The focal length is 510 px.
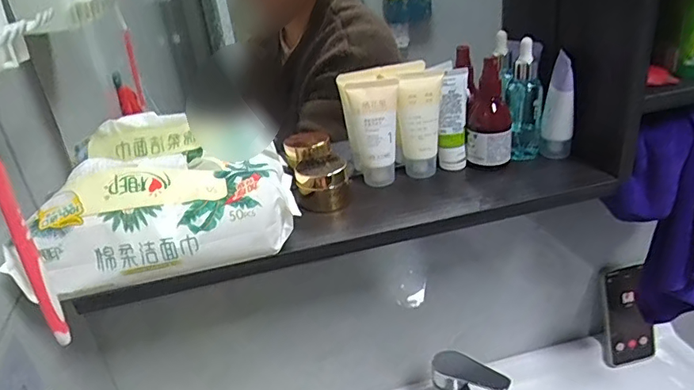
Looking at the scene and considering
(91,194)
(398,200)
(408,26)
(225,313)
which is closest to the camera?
(91,194)

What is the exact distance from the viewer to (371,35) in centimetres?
90.3

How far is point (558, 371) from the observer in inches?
28.95

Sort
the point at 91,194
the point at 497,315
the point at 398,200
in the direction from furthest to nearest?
the point at 497,315, the point at 398,200, the point at 91,194

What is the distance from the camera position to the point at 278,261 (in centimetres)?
43.1

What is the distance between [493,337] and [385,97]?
18.39 inches

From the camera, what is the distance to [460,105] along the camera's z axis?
516mm

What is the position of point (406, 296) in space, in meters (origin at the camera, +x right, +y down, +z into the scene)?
(0.087, 0.149, 0.746)

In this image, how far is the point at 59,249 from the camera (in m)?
0.383

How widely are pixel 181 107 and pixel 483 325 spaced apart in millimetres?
1663

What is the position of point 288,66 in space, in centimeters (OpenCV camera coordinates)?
(-11.5, -25.4, 100.5)

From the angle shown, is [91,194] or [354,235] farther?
[354,235]

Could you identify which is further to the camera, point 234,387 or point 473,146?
point 234,387

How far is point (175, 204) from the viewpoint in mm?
405

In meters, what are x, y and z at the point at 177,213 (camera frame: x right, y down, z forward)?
(-0.135, 0.015, 0.402)

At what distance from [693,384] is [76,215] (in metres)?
0.804

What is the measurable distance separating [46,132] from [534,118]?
484 mm

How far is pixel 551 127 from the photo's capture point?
1.758ft

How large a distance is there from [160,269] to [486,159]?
1.084 ft

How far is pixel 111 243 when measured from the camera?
0.389 m

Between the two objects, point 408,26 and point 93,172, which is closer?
point 93,172

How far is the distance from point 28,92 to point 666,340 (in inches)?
34.94

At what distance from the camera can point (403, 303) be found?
28.98 inches
